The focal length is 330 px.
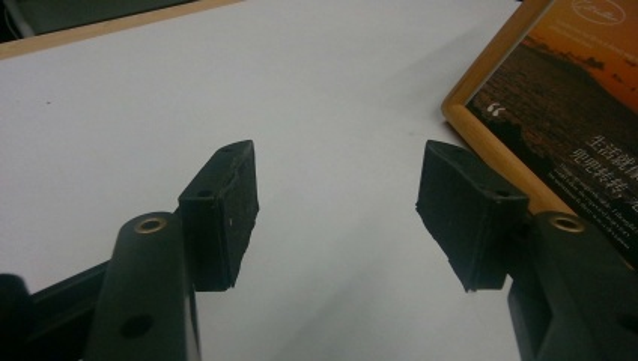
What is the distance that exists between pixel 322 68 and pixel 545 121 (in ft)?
0.62

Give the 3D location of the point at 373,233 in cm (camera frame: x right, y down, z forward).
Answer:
(2.9, 2.8, 17.1)

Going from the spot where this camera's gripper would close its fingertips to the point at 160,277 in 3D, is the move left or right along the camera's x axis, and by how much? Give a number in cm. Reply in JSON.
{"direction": "left", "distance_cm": 3.4}

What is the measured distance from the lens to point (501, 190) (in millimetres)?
79

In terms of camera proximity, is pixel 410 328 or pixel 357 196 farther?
pixel 357 196

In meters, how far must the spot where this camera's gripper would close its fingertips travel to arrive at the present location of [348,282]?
0.07

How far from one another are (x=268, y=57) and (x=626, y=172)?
0.28 metres

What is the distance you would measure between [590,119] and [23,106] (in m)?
0.37

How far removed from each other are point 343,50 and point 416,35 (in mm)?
107

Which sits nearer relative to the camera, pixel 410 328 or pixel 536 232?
pixel 536 232

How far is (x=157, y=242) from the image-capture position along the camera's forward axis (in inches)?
2.71

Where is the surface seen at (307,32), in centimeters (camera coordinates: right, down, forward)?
(-1.3, -17.3, 37.8)

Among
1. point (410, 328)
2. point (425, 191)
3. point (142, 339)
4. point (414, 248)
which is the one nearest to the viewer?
point (142, 339)

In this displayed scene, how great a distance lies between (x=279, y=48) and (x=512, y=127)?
0.770ft

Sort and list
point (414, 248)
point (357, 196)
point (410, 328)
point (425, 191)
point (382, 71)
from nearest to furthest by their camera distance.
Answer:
point (425, 191), point (410, 328), point (414, 248), point (357, 196), point (382, 71)

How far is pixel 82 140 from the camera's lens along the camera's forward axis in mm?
211

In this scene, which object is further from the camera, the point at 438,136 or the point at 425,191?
the point at 438,136

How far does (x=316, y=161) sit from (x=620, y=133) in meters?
0.16

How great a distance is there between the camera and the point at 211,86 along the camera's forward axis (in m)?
0.27

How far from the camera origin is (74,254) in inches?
5.92

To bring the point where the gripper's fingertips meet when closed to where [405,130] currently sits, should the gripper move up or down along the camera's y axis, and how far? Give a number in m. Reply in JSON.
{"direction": "up", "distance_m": 0.033}

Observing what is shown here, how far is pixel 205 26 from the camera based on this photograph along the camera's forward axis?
0.37 metres

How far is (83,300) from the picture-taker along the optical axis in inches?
2.64

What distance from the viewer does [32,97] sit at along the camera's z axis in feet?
0.80

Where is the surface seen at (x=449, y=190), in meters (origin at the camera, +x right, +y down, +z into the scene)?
(0.037, 0.003, 0.093)

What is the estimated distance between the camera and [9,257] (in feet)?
0.48

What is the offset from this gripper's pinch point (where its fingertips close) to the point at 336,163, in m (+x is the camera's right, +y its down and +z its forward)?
(0.006, -0.007, 0.102)
